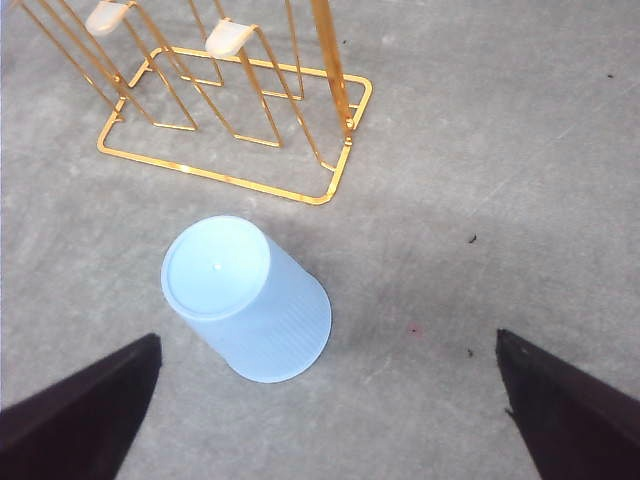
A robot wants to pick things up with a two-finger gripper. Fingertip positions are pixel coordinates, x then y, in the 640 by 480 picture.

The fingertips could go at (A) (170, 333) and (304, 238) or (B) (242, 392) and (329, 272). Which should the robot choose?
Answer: A

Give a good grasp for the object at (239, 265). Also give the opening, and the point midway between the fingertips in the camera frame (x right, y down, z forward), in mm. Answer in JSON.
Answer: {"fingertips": [[190, 354], [299, 242]], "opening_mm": 83, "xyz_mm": [-45, 32, 248]}

